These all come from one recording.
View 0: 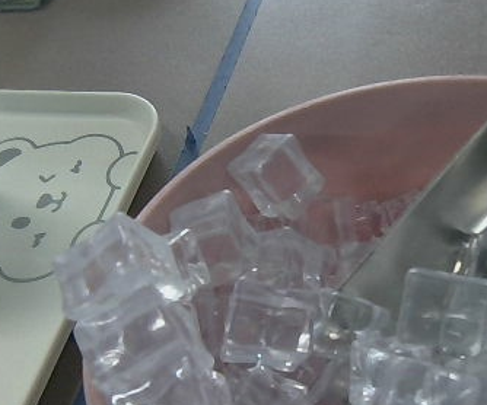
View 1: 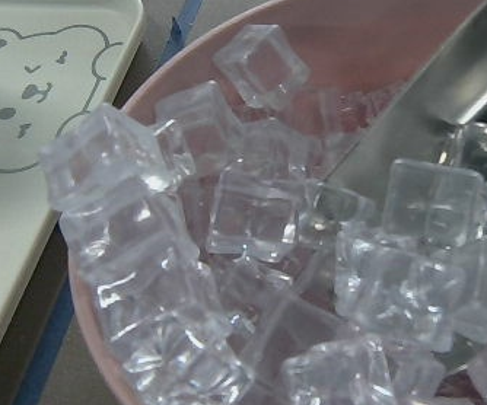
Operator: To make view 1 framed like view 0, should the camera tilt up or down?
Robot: up
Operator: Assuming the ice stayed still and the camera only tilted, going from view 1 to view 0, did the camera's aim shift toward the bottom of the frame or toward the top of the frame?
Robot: toward the top of the frame
